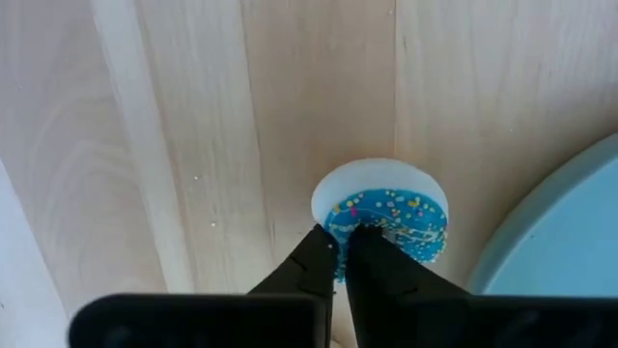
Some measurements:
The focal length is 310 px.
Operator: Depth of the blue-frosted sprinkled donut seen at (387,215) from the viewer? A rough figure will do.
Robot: 9 cm
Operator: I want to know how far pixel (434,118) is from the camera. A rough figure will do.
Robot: 10 cm
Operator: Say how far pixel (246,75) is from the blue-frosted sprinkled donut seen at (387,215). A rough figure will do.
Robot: 6 cm
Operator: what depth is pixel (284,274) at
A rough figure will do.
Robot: 6 cm
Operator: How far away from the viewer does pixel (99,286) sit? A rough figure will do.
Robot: 13 cm
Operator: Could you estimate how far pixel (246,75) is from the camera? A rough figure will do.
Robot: 10 cm
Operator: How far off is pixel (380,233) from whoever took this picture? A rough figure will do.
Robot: 9 cm
